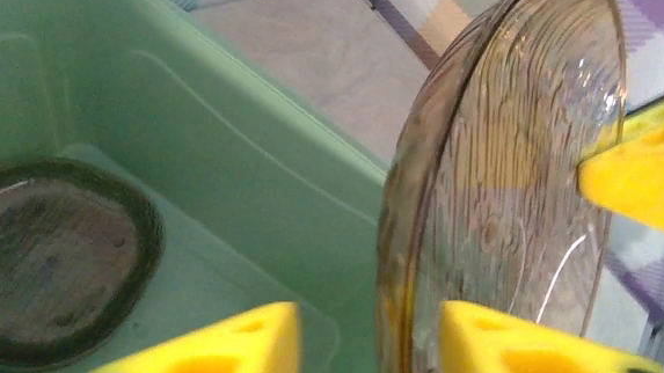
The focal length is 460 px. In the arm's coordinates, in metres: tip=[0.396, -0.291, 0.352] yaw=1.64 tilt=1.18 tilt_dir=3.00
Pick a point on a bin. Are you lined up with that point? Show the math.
Bin: pixel (232, 140)
Spot straight below the gripper: below the picture
Gap right in the picture ≈ -0.015 m
Gap up in the picture ≈ 0.188 m
Picture right, in the arm's axes = (cos(yaw), sin(yaw)) = (cos(1.64), sin(1.64)) = (-0.069, 0.998)
Picture up, in the arm's axes = (-sin(yaw), cos(yaw)) = (-0.998, -0.069)
Move = gap right · picture right + gap up · picture up = -0.015 · (-0.069, 0.998) + 0.188 · (-0.998, -0.069) = (-0.187, -0.028) m
Target = tip + move = (0.396, -0.291) + (-0.187, -0.028) = (0.209, -0.319) m
Length of the move = √((-0.187)² + (-0.028)²) = 0.189 m
Lined up (within 0.02 m)? 0.189 ≥ 0.02, so no
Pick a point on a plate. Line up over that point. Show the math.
Plate: pixel (510, 163)
Spot straight below the gripper: below the picture
Gap right in the picture ≈ 0.059 m
Gap up in the picture ≈ 0.064 m
Picture right, in the arm's axes = (cos(yaw), sin(yaw)) = (cos(1.64), sin(1.64)) = (-0.069, 0.998)
Picture up, in the arm's axes = (-sin(yaw), cos(yaw)) = (-0.998, -0.069)
Move = gap right · picture right + gap up · picture up = 0.059 · (-0.069, 0.998) + 0.064 · (-0.998, -0.069) = (-0.068, 0.054) m
Target = tip + move = (0.396, -0.291) + (-0.068, 0.054) = (0.328, -0.237) m
Length of the move = √((-0.068)² + 0.054²) = 0.087 m
Lined up before moving (within 0.02 m)? 0.087 ≥ 0.02, so no
